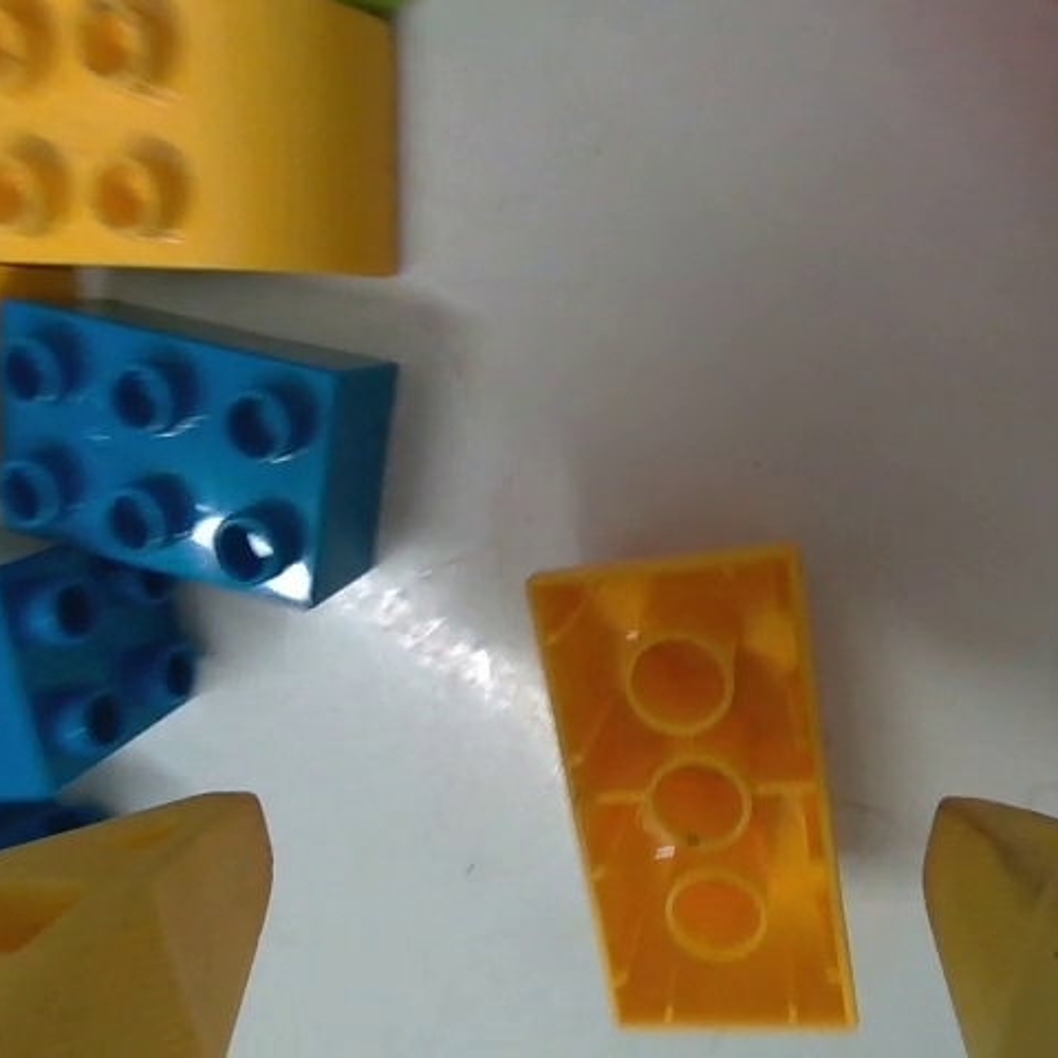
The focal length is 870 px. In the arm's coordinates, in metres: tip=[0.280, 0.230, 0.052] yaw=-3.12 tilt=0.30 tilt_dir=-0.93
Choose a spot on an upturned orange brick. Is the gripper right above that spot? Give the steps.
Upturned orange brick: pixel (693, 787)
Spot straight below the gripper: (622, 761)
Gap right in the picture ≈ 0.009 m
Gap up in the picture ≈ -0.003 m
Picture right, in the arm's axes = (cos(yaw), sin(yaw)) = (cos(-3.12), sin(-3.12)) = (-1.000, -0.022)
Picture up, in the arm's axes = (-sin(yaw), cos(yaw)) = (0.022, -1.000)
Move = gap right × picture right + gap up × picture up = 0.009 × (-1.000, -0.022) + (-0.003) × (0.022, -1.000) = (-0.009, 0.003) m
New position = tip + move = (0.280, 0.230) + (-0.009, 0.003) = (0.271, 0.233) m
Distance to move = √((-0.009)² + 0.003²) = 0.009 m
Lined up (within 0.02 m)? 0.009 < 0.02, so yes
